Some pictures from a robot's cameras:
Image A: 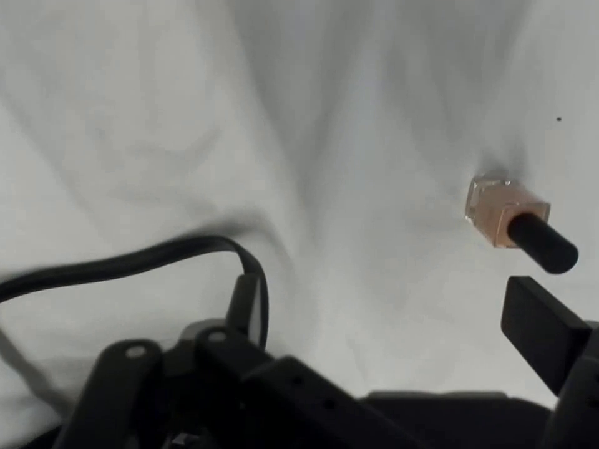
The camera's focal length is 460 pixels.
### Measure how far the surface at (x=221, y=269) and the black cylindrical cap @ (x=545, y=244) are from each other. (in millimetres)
189

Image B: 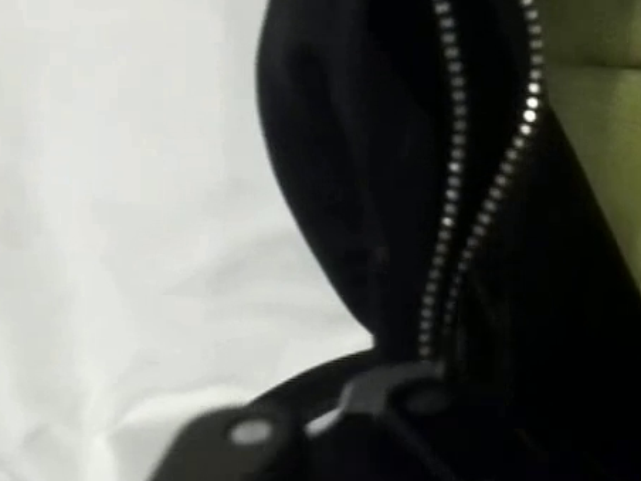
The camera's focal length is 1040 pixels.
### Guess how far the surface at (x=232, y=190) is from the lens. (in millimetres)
360

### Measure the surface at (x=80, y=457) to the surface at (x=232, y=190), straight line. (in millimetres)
126

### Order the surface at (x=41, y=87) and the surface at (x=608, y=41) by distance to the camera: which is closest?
surface at (x=608, y=41)

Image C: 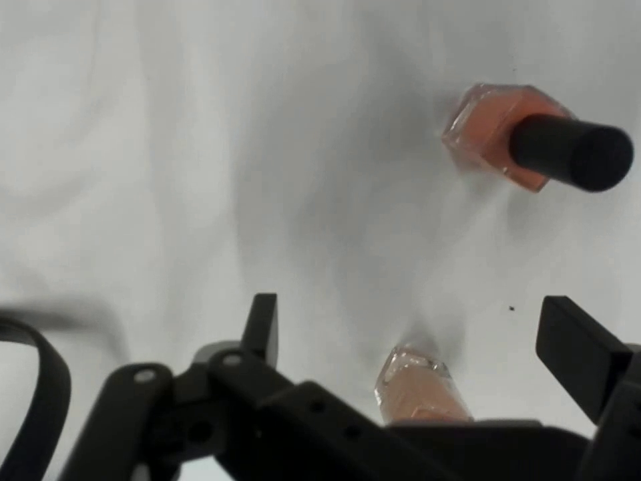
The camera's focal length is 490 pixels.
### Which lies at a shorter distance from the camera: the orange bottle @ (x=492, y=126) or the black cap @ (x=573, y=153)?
black cap

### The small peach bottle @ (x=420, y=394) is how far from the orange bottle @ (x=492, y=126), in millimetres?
110

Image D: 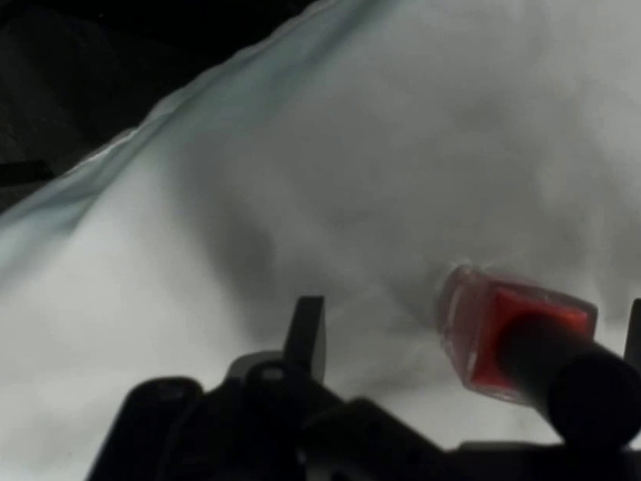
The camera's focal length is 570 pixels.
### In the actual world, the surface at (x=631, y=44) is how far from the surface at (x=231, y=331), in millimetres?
144

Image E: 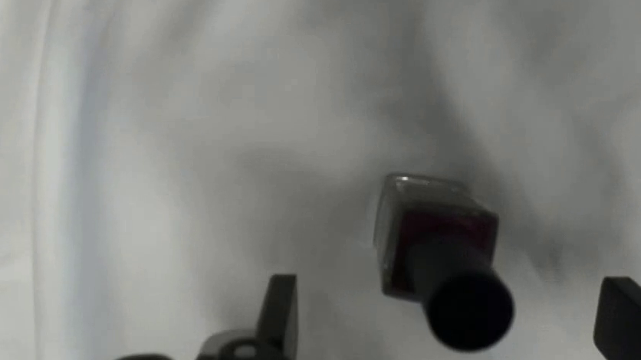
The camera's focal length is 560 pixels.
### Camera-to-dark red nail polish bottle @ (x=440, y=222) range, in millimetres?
136

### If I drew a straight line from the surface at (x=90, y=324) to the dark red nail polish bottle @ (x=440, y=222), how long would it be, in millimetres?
125

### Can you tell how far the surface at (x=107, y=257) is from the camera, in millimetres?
187

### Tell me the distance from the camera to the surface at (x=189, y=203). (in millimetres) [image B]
368

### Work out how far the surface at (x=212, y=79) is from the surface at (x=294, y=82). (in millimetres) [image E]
25

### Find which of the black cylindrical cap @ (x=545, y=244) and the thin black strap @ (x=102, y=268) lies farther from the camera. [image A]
thin black strap

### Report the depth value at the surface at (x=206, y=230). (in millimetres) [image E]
187

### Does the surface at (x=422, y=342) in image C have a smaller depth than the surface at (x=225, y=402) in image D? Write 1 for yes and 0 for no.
0

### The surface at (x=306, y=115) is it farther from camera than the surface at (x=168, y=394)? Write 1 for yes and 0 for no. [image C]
1

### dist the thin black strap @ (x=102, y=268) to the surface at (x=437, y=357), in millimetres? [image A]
245

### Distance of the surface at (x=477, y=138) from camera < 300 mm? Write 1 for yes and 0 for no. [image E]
1

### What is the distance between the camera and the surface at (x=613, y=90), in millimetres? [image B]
246

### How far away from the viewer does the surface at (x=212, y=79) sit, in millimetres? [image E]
178

